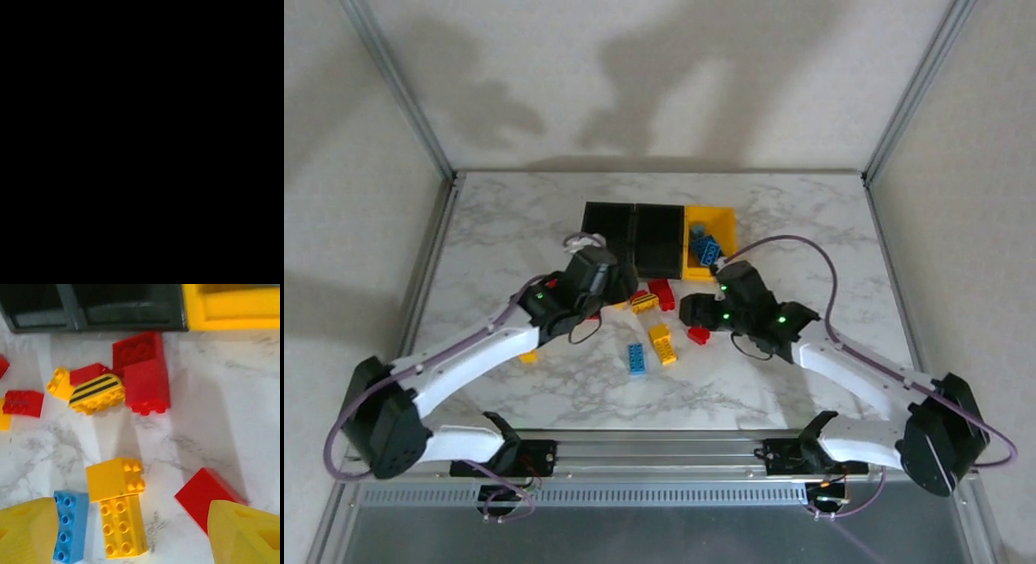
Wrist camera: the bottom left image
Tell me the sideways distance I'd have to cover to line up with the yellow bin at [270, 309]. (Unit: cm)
For the yellow bin at [270, 309]: 9.6cm right.

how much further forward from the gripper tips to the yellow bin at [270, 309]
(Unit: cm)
Roughly 13.5cm ahead of the tips.

